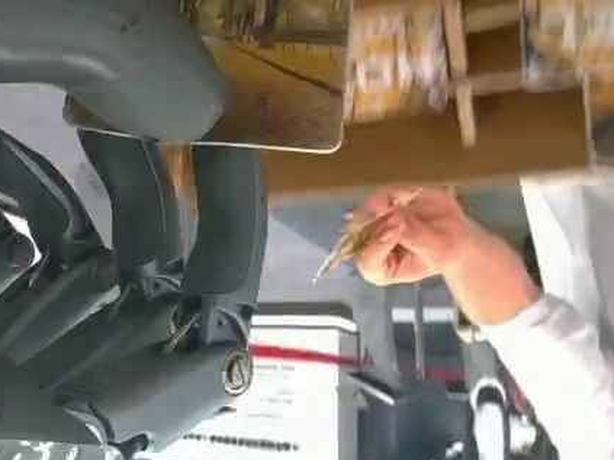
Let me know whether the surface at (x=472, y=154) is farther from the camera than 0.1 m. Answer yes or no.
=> yes
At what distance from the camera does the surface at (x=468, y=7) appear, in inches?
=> Maybe 6.2 in.
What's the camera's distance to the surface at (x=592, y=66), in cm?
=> Approximately 15.2 cm.
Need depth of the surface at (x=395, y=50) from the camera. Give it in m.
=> The camera is 0.173 m from the surface at (x=395, y=50).
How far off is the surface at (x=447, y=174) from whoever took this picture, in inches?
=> Depth: 7.7 in.
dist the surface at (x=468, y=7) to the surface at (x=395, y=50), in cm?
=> Around 2.2 cm, point to point.
